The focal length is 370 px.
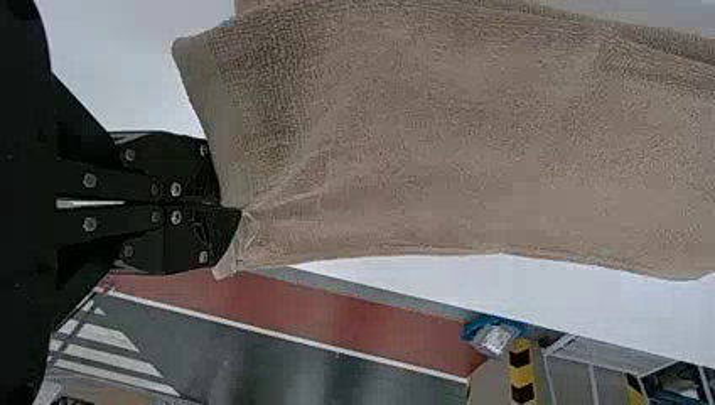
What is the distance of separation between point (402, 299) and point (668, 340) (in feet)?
5.650

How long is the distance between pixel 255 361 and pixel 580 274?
366.2 cm

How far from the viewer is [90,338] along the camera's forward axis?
155.43 inches

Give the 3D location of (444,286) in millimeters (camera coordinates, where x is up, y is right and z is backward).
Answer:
(-97, 93, -419)

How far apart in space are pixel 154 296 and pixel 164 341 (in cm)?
109.1

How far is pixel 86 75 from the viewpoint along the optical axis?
29.1 cm

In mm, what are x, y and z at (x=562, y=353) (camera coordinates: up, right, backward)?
(-847, 1106, -2016)

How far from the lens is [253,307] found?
2583 mm

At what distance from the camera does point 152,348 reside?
3.813 metres

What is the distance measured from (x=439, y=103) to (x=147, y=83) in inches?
8.94

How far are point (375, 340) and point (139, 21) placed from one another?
260.0cm

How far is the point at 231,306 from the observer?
2.642 meters

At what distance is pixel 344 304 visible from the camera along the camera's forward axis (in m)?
2.267

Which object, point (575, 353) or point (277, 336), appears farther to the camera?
point (277, 336)

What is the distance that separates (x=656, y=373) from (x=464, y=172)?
2648 millimetres

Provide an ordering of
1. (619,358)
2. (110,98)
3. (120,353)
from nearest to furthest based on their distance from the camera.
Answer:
1. (110,98)
2. (619,358)
3. (120,353)

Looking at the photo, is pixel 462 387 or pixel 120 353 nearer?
pixel 462 387

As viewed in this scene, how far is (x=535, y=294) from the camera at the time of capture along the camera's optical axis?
39.9 centimetres

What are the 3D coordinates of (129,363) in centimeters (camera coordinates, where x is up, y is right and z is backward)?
(-199.7, -287.2, -445.2)

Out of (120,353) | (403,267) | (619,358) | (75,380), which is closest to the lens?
(403,267)

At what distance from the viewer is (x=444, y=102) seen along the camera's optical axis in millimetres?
247

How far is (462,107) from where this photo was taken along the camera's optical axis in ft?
0.814

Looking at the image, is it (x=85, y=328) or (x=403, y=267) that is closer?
(x=403, y=267)
